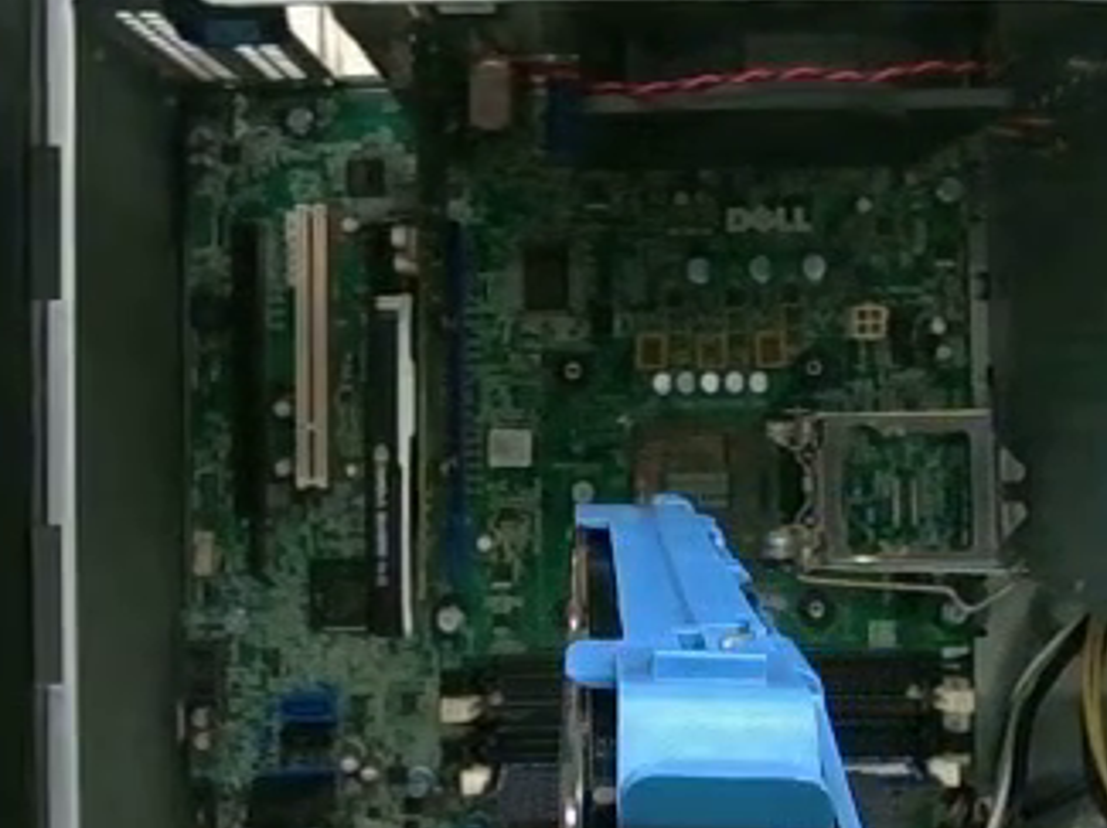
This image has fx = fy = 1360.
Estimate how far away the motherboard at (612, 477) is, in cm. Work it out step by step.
Real span ≈ 24.3 cm
Edges: (194, 493), (1000, 464)
Span in pixels = sqrt((1000 - 194)^2 + (493 - 464)^2) = 807 px
Distance from the camera = focal length * real span / span in pixels = 1360 * 24.3 / 807 = 41.0 cm
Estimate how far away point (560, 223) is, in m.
0.420
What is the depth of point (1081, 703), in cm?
39.6
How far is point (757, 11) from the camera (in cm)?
27.0
